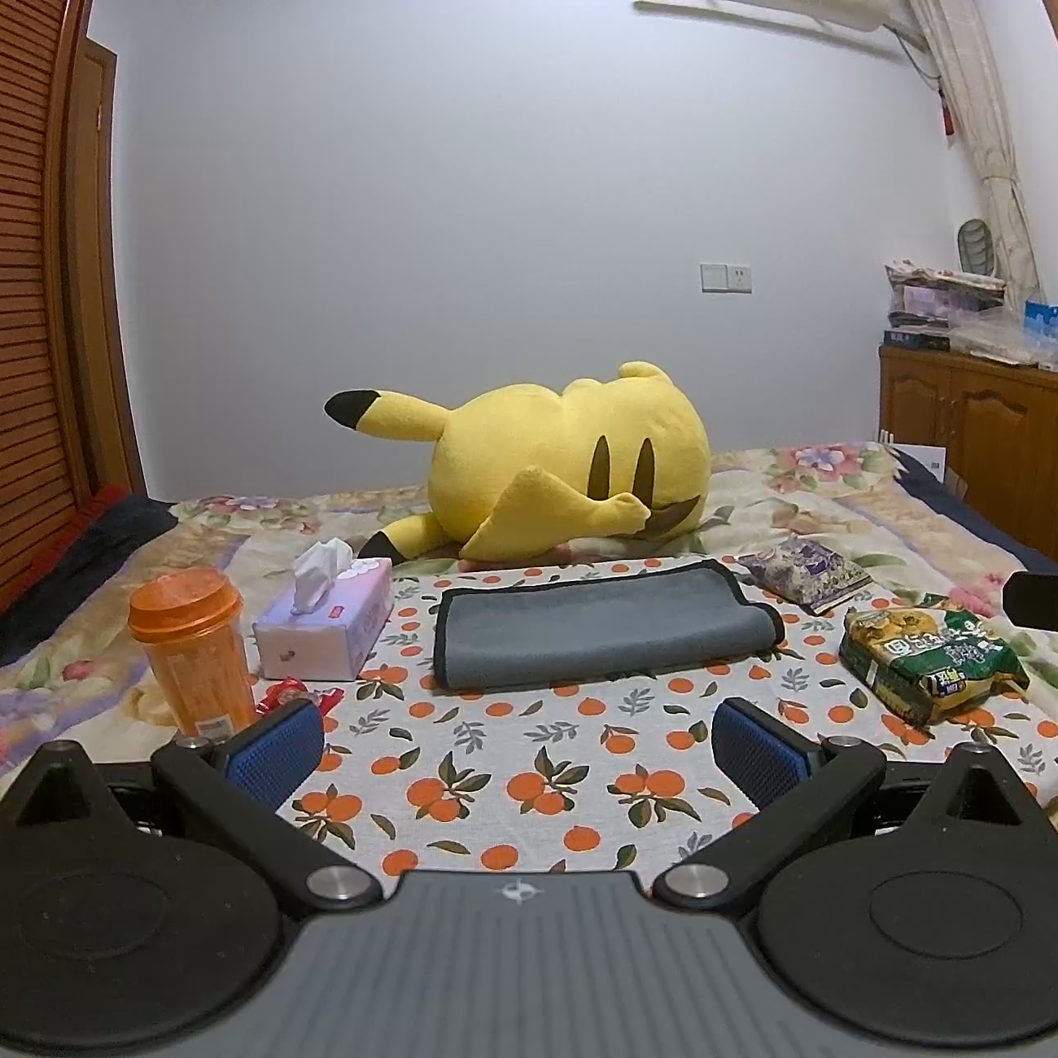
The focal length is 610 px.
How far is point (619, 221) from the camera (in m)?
1.653
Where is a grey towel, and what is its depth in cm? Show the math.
Pixel: (597, 631)
Edge pixels: (434, 645), (773, 607)
Span in the image = sqrt((773 - 434)^2 + (645 - 607)^2) = 341 px
Real span: about 31.0 cm
Depth = focal length * real span / span in the image = 610 * 31.0 / 341 = 55.5 cm
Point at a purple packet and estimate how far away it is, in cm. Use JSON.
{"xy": [804, 574], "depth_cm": 59.8}
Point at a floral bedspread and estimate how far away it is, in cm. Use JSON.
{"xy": [881, 505], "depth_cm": 92.2}
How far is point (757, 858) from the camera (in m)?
0.064
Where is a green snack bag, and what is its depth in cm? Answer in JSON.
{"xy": [932, 655], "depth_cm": 40.2}
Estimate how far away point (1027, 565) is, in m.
0.655
